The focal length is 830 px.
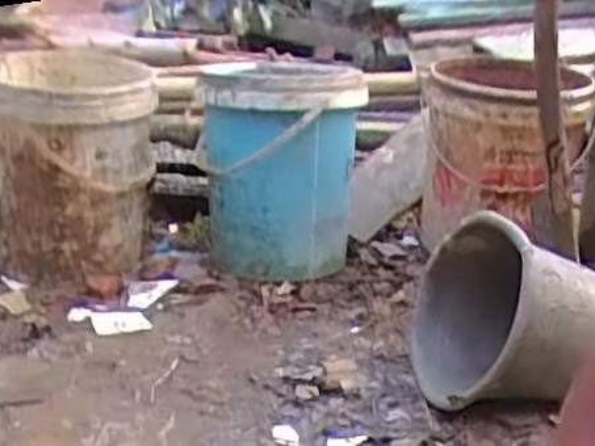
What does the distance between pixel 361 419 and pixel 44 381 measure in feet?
1.467

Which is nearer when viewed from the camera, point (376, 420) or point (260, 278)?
point (376, 420)

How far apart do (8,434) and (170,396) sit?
215mm

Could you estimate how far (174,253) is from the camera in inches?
62.46

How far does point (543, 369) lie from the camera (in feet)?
3.625

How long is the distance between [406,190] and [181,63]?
819mm

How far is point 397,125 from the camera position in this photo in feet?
7.243

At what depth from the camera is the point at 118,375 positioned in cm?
119.0

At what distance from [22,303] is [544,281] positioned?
83.8 cm

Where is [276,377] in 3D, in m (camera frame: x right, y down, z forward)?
(-0.031, 0.227, 1.221)

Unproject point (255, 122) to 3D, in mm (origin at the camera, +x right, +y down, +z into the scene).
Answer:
(-74, -178, 1471)

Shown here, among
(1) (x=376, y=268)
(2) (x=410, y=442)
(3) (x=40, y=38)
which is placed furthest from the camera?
(3) (x=40, y=38)

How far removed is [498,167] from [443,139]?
0.564 feet

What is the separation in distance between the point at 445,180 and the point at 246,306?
467mm

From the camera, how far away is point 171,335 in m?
1.301

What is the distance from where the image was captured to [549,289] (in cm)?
107.4

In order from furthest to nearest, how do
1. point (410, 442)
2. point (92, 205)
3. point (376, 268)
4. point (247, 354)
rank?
point (376, 268) > point (92, 205) > point (247, 354) > point (410, 442)

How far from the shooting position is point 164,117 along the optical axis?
84.05 inches

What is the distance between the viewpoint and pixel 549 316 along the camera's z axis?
1062mm

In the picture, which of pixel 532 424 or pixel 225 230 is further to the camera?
pixel 225 230

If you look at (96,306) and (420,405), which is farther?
(96,306)

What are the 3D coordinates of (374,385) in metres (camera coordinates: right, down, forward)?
(0.114, 0.238, 1.212)

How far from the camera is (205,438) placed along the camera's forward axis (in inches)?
41.81
